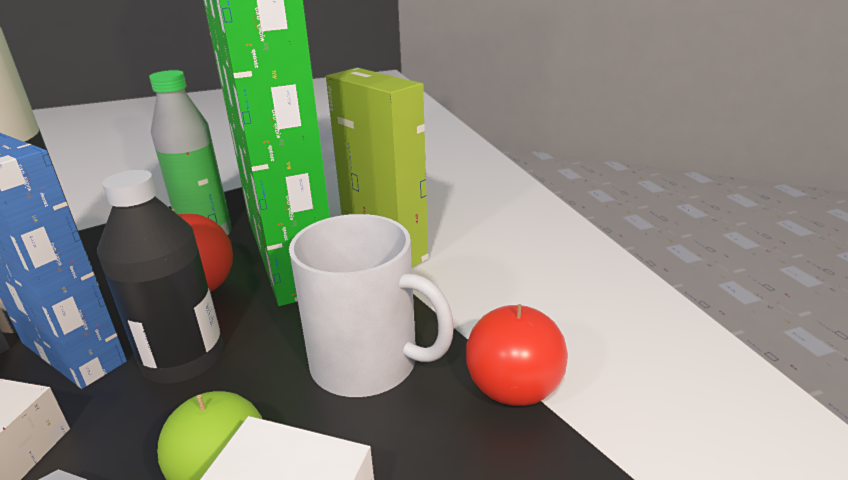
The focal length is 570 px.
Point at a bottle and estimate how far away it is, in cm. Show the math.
Location: (186, 151)
Opposite edges: (159, 161), (213, 148)
Span in pixels = sqrt((213 - 159)^2 + (161 - 148)^2) = 56 px
Actual span: about 5.2 cm
Depth = focal length * actual span / span in pixels = 570 * 5.2 / 56 = 52.9 cm
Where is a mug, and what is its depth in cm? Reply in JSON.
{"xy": [362, 305], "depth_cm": 37.0}
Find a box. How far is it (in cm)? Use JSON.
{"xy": [381, 149], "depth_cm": 49.5}
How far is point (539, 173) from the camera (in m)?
2.857
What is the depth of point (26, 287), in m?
0.392
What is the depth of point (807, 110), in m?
2.498
